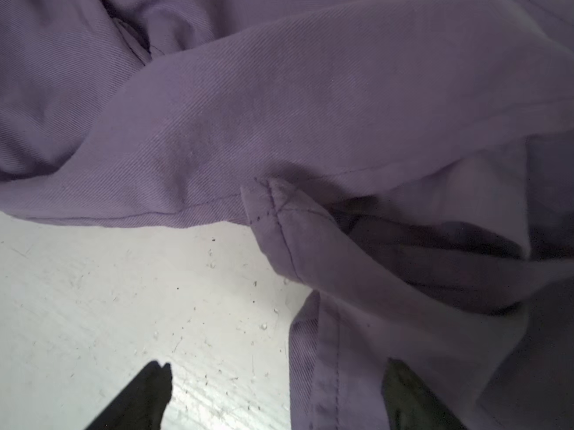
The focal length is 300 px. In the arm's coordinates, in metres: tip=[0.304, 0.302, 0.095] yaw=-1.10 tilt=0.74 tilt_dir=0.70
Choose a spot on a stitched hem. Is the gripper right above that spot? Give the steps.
Stitched hem: pixel (317, 357)
Spot straight below the gripper: (302, 340)
Gap right in the picture ≈ 0.008 m
Gap up in the picture ≈ -0.008 m
Picture right, in the arm's axes = (cos(yaw), sin(yaw)) = (cos(-1.10), sin(-1.10)) = (0.454, -0.891)
Picture up, in the arm's axes = (-sin(yaw), cos(yaw)) = (0.891, 0.454)
Move = gap right × picture right + gap up × picture up = 0.008 × (0.454, -0.891) + (-0.008) × (0.891, 0.454) = (-0.003, -0.011) m
Goal = tip + move = (0.304, 0.302) + (-0.003, -0.011) = (0.301, 0.291) m
Length of the move = √((-0.003)² + (-0.011)²) = 0.011 m
Lined up (within 0.02 m)? 0.011 < 0.02, so yes
